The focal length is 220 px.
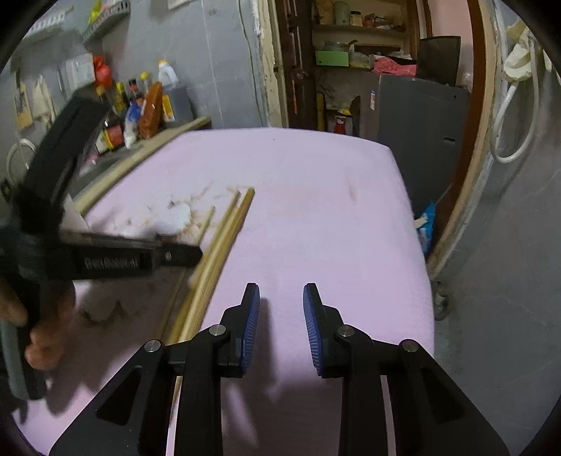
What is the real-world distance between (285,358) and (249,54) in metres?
0.698

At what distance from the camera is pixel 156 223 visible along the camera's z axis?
0.218 metres

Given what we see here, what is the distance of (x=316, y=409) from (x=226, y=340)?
69mm

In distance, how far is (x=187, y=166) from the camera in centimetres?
31.7

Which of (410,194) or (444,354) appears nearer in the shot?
(444,354)

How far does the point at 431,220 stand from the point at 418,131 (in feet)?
1.392

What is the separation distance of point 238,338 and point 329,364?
35mm

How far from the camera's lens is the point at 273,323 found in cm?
12.9

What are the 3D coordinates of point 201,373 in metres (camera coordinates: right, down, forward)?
(-0.024, 0.044, 0.055)

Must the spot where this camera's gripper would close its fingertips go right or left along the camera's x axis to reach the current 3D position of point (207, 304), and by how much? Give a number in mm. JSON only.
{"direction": "left", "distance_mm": 52}

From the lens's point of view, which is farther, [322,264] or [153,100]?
[153,100]

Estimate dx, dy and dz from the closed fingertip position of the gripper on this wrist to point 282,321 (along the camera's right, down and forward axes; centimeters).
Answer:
(0.2, 1.9, 0.0)

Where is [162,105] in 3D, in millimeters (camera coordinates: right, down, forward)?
(-378, -420, 534)

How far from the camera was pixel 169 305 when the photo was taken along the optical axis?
0.147 metres

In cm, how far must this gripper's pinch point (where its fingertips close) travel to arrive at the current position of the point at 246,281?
3.6

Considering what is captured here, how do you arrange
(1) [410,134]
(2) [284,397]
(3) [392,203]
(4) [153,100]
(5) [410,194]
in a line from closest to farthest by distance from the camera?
1. (2) [284,397]
2. (3) [392,203]
3. (4) [153,100]
4. (1) [410,134]
5. (5) [410,194]

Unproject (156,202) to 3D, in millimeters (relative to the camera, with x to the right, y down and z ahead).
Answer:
(-161, -42, 252)

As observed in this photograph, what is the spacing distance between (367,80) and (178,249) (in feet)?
3.875

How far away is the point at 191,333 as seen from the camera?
0.125 meters

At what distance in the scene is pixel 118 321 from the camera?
0.135 metres

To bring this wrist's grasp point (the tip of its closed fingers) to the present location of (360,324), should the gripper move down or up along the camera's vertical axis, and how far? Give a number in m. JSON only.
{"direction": "down", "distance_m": 0.020}

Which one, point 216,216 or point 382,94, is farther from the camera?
point 382,94

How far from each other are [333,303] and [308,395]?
2.44 inches

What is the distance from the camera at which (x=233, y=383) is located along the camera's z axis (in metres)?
0.101

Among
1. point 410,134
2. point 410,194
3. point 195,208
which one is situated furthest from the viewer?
point 410,194

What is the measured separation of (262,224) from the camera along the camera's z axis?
7.86 inches

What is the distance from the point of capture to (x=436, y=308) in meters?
0.765
